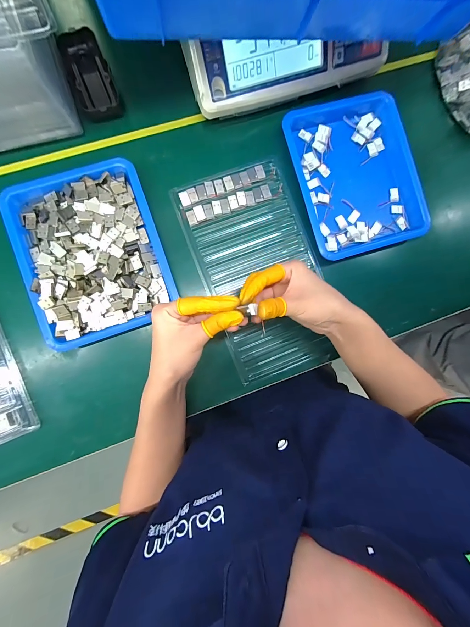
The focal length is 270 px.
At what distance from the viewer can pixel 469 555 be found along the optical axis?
0.455ft

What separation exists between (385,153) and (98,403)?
1.828 feet

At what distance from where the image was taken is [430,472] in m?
0.198

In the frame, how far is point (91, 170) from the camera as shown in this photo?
1.171ft

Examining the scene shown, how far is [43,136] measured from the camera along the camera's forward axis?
1.176 ft

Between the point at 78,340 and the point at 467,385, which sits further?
the point at 467,385

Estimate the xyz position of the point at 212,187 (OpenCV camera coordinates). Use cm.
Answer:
(-3.2, -17.8, 37.9)

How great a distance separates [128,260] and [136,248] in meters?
0.020

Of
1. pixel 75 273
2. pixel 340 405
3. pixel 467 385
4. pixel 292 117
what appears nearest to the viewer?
pixel 340 405

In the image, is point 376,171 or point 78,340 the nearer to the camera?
point 78,340

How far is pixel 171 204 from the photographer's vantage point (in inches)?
14.99

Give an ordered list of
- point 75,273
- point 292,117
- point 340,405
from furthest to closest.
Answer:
point 292,117 → point 75,273 → point 340,405

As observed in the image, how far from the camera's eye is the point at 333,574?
15.0 cm

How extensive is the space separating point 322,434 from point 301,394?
71 millimetres

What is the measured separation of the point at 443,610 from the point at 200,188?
423 mm

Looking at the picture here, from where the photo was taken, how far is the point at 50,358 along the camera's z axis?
359mm

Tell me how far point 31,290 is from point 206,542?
331 millimetres

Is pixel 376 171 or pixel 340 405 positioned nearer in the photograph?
pixel 340 405

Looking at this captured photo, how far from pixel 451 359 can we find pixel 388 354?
50.1cm

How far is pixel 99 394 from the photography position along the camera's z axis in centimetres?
37.2

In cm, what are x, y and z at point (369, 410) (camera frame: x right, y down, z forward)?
(13.4, 9.6, 26.8)

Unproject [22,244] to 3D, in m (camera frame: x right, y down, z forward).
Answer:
(-0.269, -0.088, 0.341)

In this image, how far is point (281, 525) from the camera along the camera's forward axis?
167 millimetres
